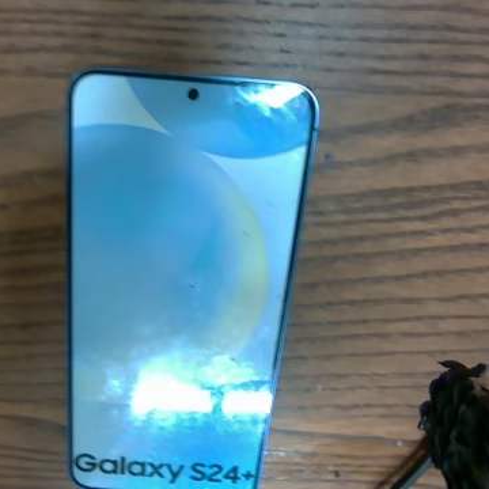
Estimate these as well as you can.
| gripper aim correction toward the phone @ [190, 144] | Right by 0.1 centimetres; up by 4.1 centimetres. |
| the phone approach-axis distance ahead of gripper | 6.2 centimetres. |
